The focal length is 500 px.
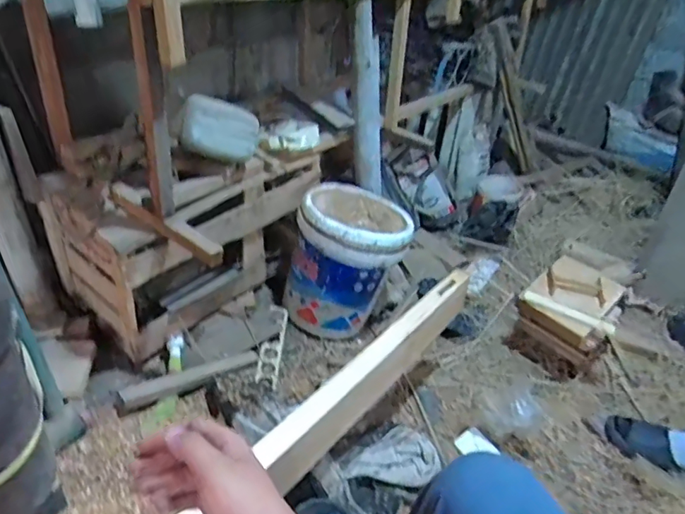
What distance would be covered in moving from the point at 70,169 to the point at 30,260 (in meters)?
0.23

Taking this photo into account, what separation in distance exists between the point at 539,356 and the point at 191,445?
4.018ft

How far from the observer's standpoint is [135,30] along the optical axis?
84.7 cm

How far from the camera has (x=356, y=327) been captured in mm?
1425

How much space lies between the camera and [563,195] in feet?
6.84

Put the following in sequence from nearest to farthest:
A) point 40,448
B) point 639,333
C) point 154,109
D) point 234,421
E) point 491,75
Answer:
point 40,448 → point 154,109 → point 234,421 → point 639,333 → point 491,75

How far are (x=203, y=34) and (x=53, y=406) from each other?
4.623ft

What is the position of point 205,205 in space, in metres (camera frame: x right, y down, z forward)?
(-0.305, -0.115, 1.115)

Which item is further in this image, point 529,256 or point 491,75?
point 491,75

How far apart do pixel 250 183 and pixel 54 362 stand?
595mm

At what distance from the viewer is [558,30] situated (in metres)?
2.21

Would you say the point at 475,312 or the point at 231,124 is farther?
the point at 475,312

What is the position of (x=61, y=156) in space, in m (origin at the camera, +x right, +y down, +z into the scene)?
(-0.663, -0.237, 1.184)

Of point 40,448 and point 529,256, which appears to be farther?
point 529,256

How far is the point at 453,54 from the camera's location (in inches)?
71.04

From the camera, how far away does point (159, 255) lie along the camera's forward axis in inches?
42.80

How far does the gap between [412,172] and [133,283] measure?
3.809 feet

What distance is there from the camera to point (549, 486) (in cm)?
112.4

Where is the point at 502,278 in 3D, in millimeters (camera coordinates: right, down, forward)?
(531, 72, 1669)

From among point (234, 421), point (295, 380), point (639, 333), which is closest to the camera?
point (234, 421)

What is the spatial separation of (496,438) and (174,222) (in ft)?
2.82

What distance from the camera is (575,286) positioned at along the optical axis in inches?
53.98

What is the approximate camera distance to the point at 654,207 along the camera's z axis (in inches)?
78.25
